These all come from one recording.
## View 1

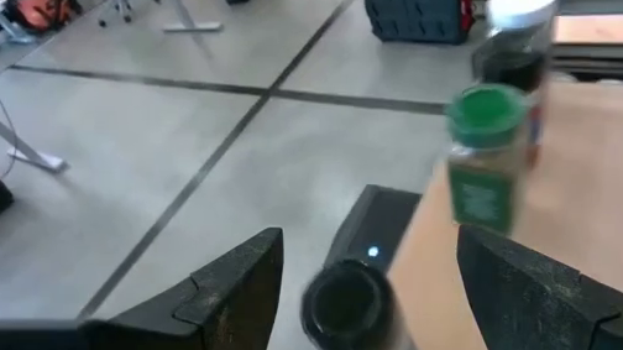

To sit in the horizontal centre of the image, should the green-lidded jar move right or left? Left.
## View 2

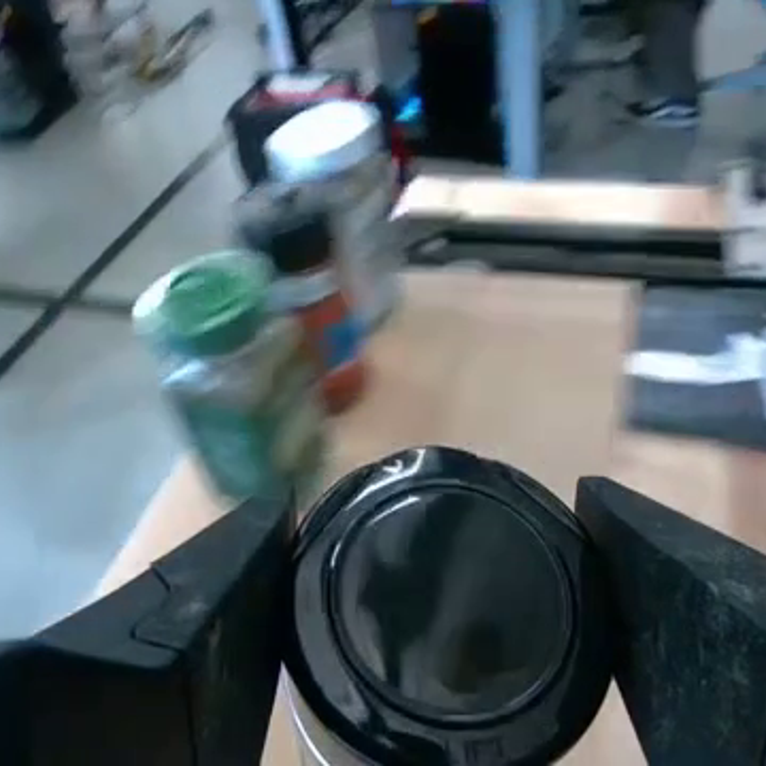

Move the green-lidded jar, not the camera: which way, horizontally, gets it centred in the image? Right.
